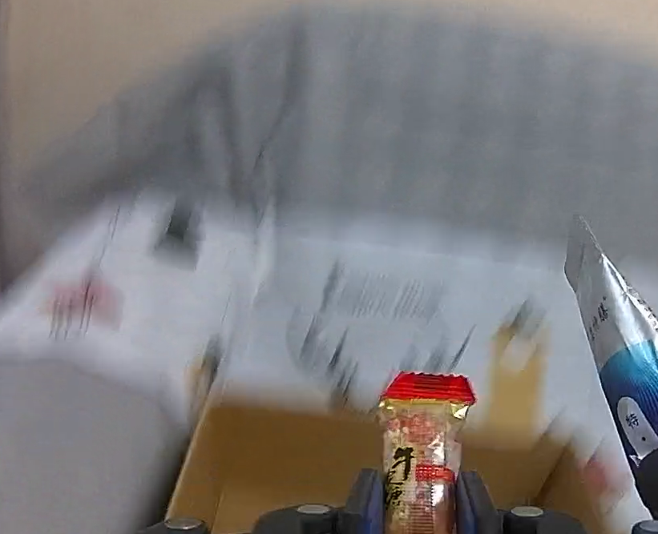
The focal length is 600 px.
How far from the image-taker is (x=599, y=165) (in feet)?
2.04

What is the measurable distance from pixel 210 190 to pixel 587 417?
49.4cm

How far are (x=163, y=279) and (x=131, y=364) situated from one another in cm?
12.7

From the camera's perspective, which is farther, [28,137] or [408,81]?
[28,137]

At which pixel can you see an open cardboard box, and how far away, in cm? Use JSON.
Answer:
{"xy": [270, 447], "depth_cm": 45.1}

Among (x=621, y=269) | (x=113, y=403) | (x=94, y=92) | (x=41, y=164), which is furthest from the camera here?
(x=94, y=92)

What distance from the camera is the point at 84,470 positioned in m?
0.33

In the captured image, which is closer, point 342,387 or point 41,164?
point 342,387

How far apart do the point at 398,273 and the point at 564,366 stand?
212 mm

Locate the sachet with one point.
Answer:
(646, 367)

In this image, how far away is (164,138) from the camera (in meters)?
0.68

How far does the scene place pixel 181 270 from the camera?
564 mm

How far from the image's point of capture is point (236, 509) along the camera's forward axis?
45.2 centimetres

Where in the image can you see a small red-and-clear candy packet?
(417,447)

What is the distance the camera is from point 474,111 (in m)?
0.63

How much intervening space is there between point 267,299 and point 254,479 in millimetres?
230

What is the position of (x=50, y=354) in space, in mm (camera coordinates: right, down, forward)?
(-203, 56, 395)

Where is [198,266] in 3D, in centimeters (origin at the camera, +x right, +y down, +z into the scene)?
(-13.0, -0.3, 58.4)

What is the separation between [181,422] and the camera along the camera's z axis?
1.384 ft

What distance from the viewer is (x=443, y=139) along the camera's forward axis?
0.64m
